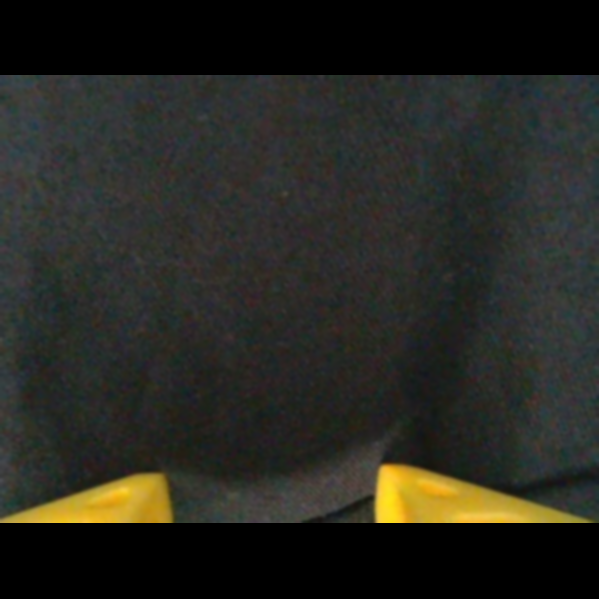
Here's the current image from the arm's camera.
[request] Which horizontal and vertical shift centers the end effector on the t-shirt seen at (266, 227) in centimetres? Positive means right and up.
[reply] (-0.1, 5.2)
